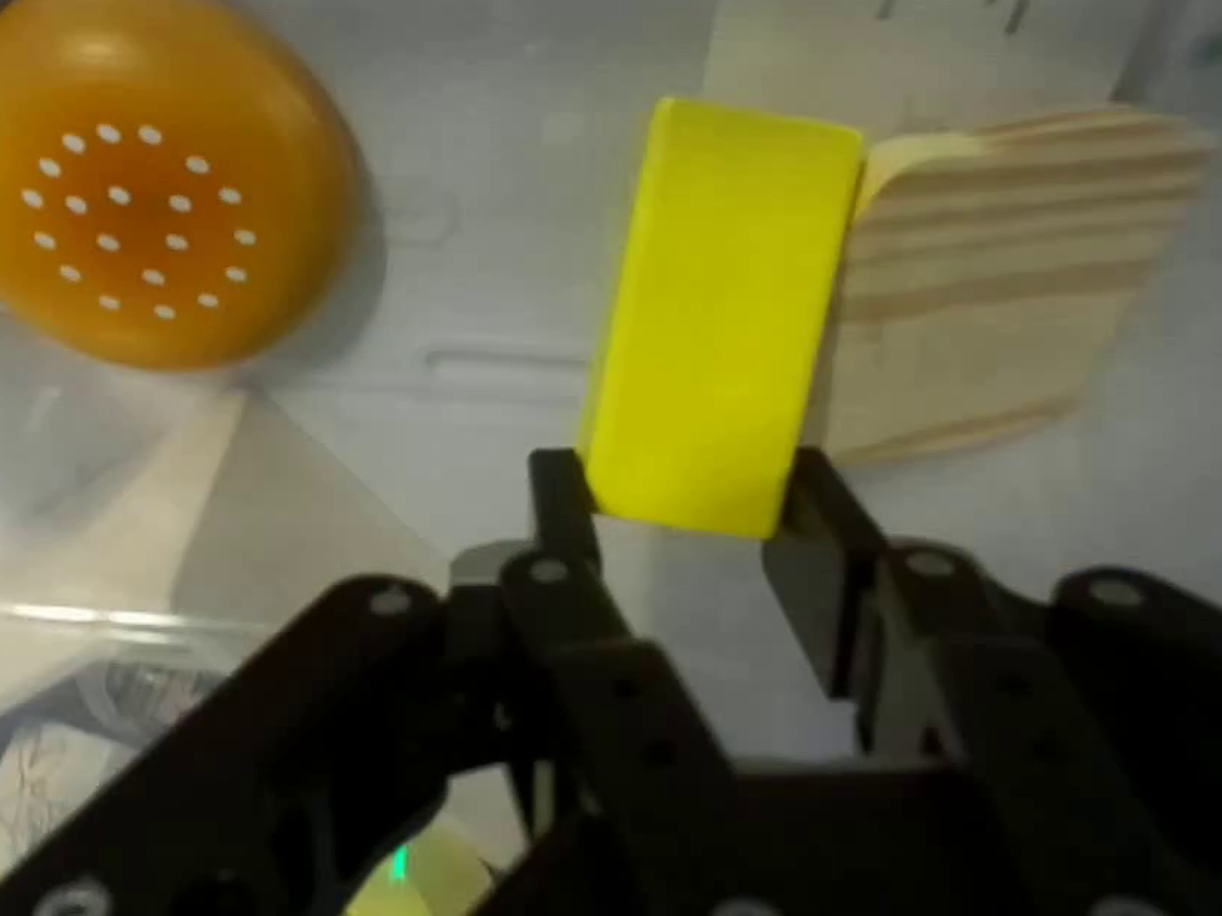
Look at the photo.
State whether the yellow block @ x=730, y=309 lies to the right or left of the toy bun as seen in the image.
right

Is the yellow block @ x=730, y=309 too wide to fit in the gripper, which opens to 1 centimetre? Answer yes or no.
yes

Camera directions only: what left/right, up/down and forward/back move takes the wooden slice @ x=1008, y=282 to the yellow block @ x=730, y=309? (Unit: centimetres)
5.3 left, then 0.7 down, then 3.0 back

